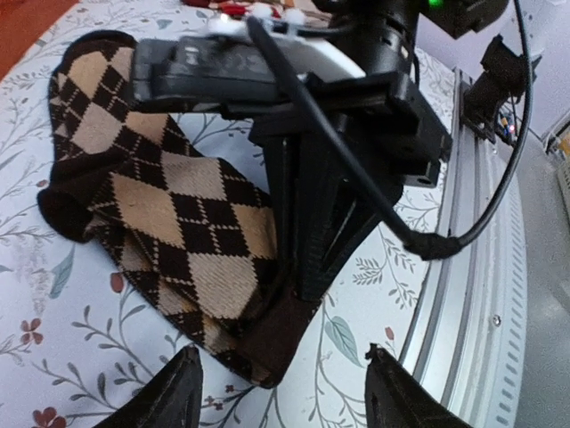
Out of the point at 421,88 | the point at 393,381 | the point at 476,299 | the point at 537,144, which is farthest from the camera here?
the point at 537,144

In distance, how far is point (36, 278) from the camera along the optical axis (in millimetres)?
119

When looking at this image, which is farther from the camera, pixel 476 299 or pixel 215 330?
pixel 476 299

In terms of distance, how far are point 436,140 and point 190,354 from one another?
13.3cm

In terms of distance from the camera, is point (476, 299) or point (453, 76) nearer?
point (476, 299)

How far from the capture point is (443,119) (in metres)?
0.36

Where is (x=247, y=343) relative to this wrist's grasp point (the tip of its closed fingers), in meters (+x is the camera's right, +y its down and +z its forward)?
(-0.015, 0.006, 0.028)

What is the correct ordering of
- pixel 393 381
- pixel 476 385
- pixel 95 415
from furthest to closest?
1. pixel 476 385
2. pixel 95 415
3. pixel 393 381

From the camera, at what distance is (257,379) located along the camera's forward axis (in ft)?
0.41

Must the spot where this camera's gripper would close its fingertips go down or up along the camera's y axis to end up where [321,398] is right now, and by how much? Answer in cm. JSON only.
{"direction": "down", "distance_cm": 4.4}

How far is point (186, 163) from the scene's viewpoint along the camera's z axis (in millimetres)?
173

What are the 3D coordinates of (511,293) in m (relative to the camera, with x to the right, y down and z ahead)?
(0.209, 0.077, 0.216)

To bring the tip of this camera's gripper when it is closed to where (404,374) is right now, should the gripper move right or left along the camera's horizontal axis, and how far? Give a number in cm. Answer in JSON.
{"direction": "right", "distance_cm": 3.4}

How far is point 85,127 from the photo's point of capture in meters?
0.17

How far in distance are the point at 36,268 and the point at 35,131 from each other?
0.11 m

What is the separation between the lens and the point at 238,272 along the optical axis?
0.15 metres

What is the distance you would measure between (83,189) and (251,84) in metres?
0.10

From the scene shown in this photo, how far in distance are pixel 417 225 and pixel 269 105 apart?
0.17 meters

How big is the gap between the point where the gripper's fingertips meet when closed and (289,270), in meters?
0.06

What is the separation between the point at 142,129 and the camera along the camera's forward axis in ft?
0.59

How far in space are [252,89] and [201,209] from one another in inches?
3.29

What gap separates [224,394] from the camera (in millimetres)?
122

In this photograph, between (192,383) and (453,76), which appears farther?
(453,76)

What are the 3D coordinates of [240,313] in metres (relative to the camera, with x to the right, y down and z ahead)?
(-0.020, 0.049, 0.138)

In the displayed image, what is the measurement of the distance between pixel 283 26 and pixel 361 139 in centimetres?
5.8

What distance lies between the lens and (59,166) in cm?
13.7

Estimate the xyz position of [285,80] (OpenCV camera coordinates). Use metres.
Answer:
(0.001, -0.031, 0.068)
